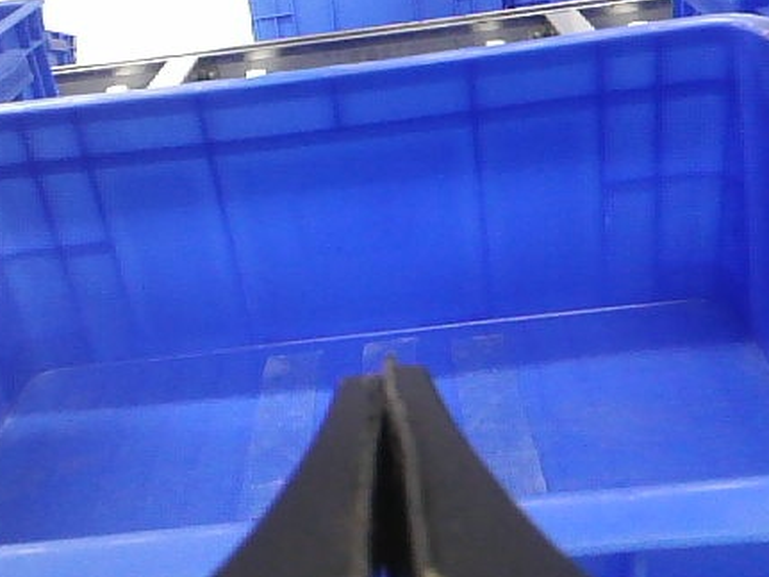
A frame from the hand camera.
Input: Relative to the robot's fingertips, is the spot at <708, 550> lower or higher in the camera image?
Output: lower
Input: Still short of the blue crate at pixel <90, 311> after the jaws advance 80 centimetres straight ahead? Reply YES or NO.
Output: NO
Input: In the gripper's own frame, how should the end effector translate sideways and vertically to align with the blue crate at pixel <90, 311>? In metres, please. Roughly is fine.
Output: 0.16 metres left, then 0.16 metres down
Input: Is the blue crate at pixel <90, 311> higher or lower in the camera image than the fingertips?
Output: higher
